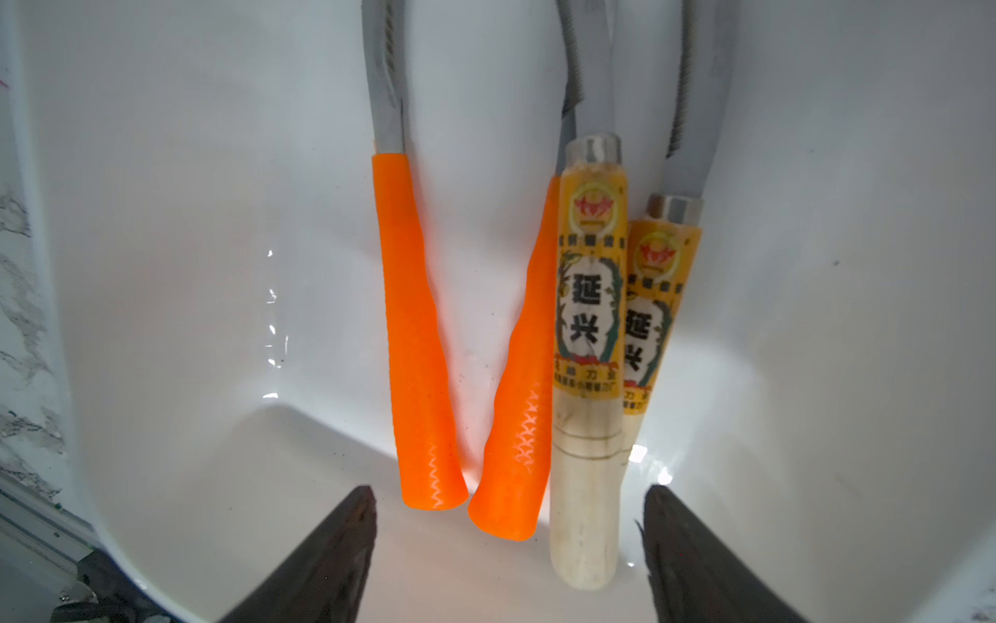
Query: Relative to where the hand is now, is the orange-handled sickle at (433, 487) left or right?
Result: left
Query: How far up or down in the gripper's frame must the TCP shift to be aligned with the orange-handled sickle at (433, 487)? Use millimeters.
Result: 41 millimeters down
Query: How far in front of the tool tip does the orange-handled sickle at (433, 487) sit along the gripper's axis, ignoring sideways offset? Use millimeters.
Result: about 38 millimeters
